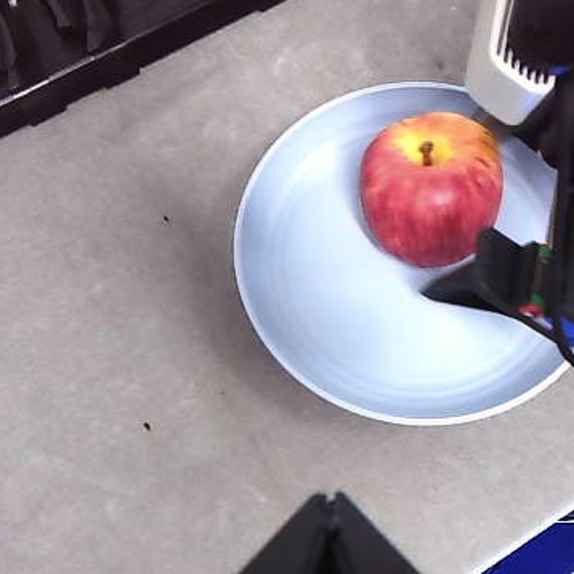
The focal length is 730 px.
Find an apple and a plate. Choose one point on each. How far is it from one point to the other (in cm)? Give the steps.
Apple: at (432, 186), depth ≈ 37.2 cm
Plate: at (332, 289), depth ≈ 39.7 cm
Offset across the image ≈ 7.1 cm
Depth offset = 39.7 − 37.2 = 2.5 cm
Straight-line distance = √(offset across the image² + depth offset²) = √(7.1² + 2.5²) = 7.5 cm
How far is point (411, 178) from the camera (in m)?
0.376
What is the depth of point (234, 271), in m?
0.407
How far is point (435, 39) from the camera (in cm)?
45.0
